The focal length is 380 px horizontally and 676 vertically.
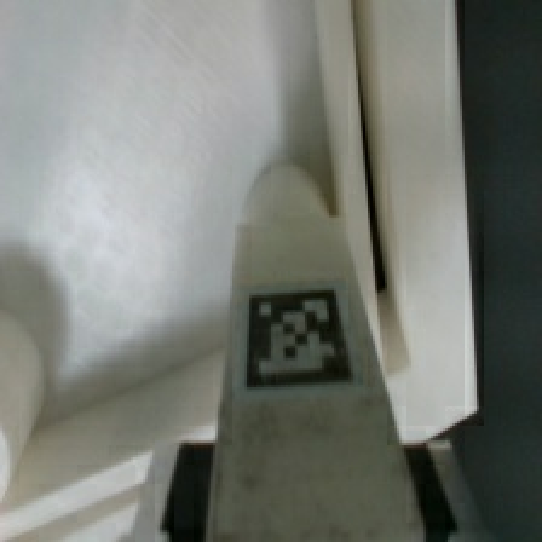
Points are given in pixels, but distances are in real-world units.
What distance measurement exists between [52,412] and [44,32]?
8.1 cm

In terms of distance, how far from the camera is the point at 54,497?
0.132m

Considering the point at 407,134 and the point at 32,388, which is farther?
the point at 32,388

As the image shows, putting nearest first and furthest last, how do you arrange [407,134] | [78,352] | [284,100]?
[407,134] → [284,100] → [78,352]

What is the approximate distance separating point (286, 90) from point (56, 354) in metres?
0.102

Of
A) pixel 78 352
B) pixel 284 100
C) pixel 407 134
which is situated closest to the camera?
pixel 407 134

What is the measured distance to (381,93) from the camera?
100 mm

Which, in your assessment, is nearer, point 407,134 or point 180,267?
point 407,134

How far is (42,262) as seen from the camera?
0.136 meters

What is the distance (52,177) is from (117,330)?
0.121ft

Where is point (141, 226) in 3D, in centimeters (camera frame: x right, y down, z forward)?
(-4.7, -0.8, 13.4)

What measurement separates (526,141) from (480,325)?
42 millimetres

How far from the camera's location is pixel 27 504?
13.1 cm

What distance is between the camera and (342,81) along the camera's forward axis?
0.112 meters

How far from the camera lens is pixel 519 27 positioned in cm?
12.3

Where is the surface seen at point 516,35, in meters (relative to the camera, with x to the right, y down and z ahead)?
(0.078, -0.042, 0.123)

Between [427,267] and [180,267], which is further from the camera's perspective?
[180,267]

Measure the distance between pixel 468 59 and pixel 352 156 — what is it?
0.162ft

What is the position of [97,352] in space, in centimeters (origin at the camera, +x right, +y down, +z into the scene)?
(-6.7, 1.8, 14.5)

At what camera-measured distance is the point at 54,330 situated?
142 mm

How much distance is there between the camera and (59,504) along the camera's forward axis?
133mm

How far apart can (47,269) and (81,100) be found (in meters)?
0.038

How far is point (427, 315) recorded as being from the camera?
0.118 m
